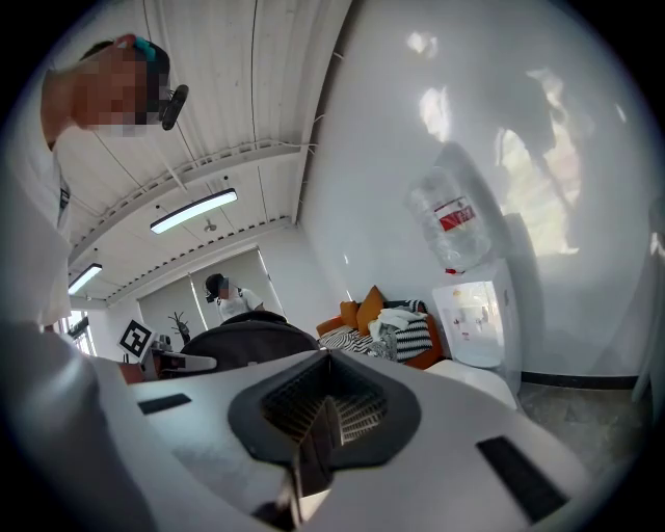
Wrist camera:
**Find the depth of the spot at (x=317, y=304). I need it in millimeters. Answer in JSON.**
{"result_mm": 3086}

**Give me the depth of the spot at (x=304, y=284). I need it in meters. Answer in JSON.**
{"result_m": 3.135}

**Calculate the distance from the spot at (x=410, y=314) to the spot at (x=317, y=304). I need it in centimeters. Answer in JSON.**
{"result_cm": 224.8}

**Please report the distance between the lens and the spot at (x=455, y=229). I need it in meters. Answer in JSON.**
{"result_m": 0.517}

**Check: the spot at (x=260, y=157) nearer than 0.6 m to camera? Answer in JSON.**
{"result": false}

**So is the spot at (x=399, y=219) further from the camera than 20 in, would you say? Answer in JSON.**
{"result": true}

